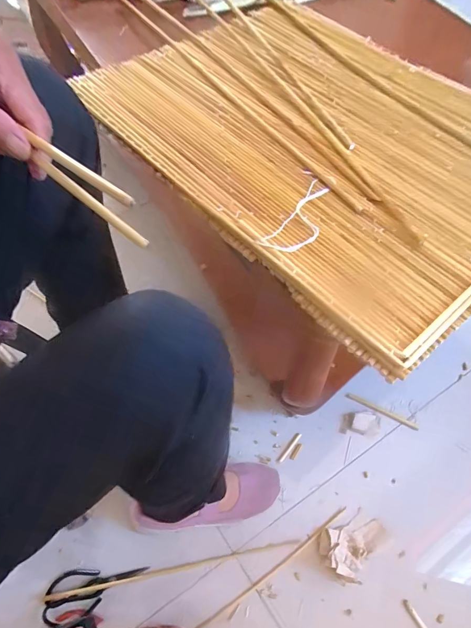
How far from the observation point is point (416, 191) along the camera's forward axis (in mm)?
446

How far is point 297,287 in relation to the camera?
0.36m

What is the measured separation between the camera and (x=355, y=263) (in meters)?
0.38

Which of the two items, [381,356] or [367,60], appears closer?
[381,356]

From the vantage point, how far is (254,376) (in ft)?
2.37

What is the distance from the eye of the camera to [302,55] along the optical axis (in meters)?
0.61

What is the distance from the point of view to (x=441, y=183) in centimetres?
45.5

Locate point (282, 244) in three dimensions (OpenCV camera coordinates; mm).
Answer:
(53, -63, 391)

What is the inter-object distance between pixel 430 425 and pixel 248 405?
0.38 m

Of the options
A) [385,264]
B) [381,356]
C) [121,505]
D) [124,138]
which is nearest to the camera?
[381,356]

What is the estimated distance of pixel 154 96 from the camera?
53.0cm

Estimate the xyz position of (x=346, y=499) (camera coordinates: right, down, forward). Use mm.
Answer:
(205, 342, 576)

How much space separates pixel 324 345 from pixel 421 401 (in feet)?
1.15

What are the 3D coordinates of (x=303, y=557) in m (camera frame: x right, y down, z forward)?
(0.119, 0.422, 0.529)

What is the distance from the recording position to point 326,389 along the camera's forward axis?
610 mm

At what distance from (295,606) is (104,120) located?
0.74m

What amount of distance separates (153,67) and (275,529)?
71.5cm

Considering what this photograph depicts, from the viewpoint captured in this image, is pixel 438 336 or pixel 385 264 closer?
pixel 438 336

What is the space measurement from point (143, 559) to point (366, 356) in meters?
0.53

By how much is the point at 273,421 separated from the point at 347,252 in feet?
1.33

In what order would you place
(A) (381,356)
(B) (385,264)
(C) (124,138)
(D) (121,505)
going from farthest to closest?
(D) (121,505)
(C) (124,138)
(B) (385,264)
(A) (381,356)

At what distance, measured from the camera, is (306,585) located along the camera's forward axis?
1.664ft

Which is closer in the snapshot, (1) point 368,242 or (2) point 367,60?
(1) point 368,242
